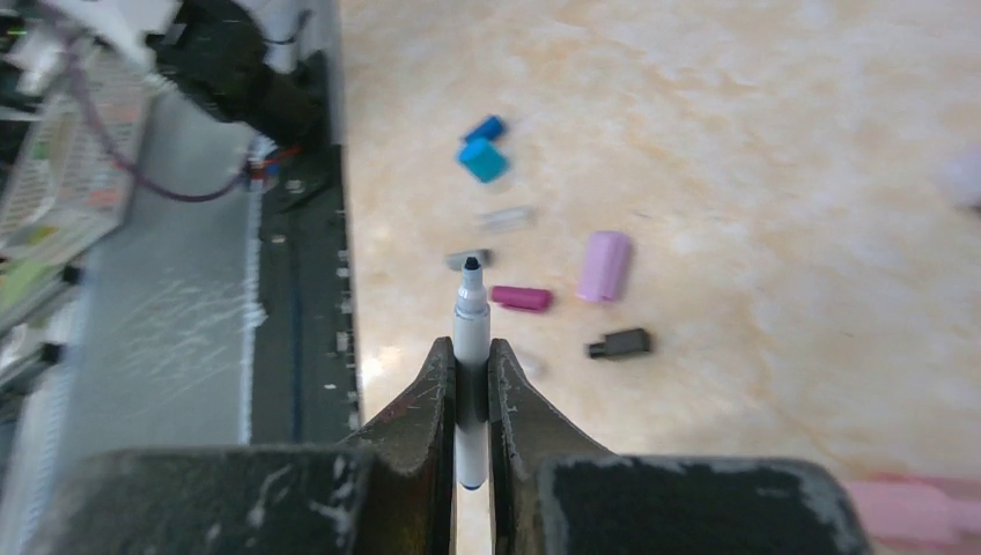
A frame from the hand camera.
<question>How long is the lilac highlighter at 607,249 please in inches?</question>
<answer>Probably 1.6 inches.</answer>
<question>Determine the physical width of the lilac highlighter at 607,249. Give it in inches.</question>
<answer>0.9 inches wide.</answer>
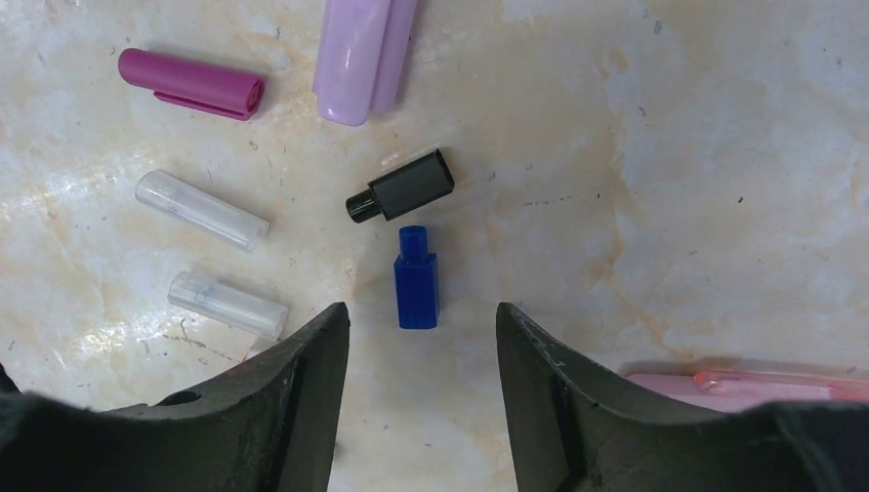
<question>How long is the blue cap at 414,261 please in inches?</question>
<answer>Probably 1.3 inches.</answer>
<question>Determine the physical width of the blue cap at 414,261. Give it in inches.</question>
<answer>0.5 inches wide.</answer>
